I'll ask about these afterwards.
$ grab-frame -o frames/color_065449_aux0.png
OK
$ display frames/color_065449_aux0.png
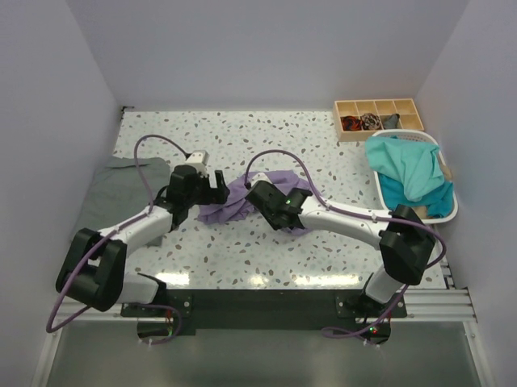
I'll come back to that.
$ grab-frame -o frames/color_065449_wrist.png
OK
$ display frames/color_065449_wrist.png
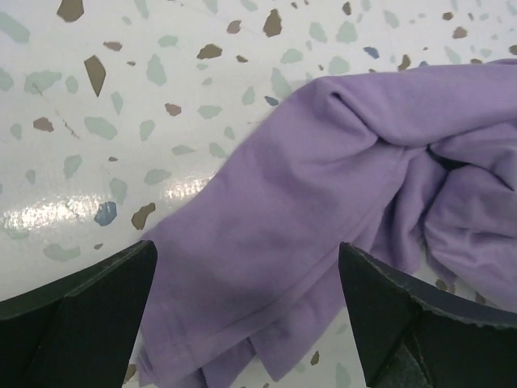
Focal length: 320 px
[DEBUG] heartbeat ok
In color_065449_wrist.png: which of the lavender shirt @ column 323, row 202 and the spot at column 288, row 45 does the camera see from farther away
the spot at column 288, row 45
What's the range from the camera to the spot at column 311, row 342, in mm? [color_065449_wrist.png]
about 189 millimetres
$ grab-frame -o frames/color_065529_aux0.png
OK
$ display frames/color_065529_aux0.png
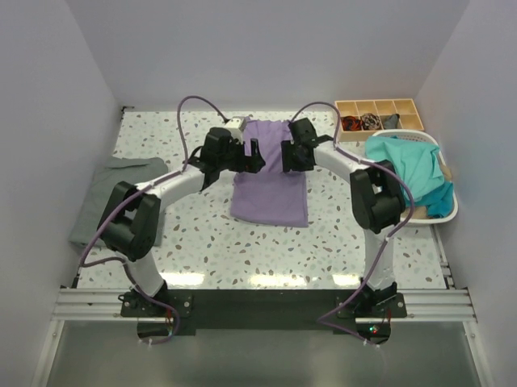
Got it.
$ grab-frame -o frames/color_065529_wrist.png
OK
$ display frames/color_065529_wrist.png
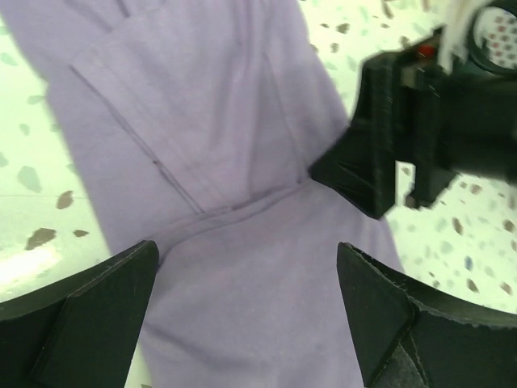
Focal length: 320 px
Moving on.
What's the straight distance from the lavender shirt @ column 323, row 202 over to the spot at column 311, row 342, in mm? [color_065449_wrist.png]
about 85 millimetres
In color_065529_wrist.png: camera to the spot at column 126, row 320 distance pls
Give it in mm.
about 112 millimetres
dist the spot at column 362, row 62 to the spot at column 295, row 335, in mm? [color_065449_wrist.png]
about 223 millimetres
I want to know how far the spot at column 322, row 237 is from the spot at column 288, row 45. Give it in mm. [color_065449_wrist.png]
about 155 millimetres
